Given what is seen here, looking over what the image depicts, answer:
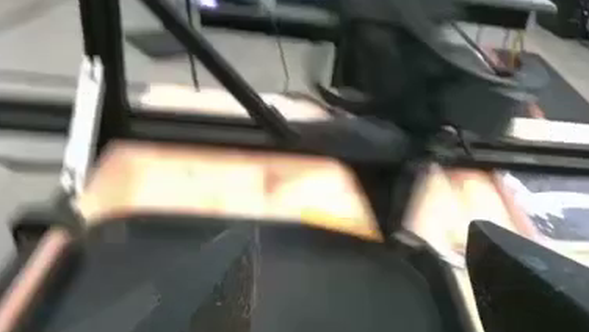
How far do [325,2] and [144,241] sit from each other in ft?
2.50

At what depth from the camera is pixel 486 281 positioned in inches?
3.74

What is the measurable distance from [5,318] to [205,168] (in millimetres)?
269

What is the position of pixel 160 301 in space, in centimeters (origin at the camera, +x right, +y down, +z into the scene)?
(-1.8, 1.8, 6.9)

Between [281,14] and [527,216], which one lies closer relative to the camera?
[527,216]

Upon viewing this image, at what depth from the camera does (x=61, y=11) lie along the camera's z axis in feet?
13.09

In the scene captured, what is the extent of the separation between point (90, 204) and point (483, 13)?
84.9 centimetres

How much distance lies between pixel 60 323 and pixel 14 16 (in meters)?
4.06

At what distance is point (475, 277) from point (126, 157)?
583 mm

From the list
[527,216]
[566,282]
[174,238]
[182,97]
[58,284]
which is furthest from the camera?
[182,97]

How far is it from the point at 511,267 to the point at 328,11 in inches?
41.19

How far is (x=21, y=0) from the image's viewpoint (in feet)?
13.54

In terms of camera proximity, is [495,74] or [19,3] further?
[19,3]

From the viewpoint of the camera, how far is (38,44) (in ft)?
11.05

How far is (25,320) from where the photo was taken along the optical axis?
1.273 ft

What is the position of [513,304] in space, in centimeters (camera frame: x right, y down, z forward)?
(3.8, 2.4, 8.5)

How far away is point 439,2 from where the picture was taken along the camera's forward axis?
27.3 cm

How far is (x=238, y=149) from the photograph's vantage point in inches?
26.22

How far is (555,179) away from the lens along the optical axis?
651 mm

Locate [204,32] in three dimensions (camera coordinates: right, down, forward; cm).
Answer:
(-18.9, -28.5, 107.5)

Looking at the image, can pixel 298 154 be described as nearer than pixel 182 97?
Yes

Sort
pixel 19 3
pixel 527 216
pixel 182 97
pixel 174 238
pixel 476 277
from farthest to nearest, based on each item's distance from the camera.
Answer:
pixel 19 3, pixel 182 97, pixel 527 216, pixel 174 238, pixel 476 277

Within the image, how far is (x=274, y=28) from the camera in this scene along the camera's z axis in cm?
104.1
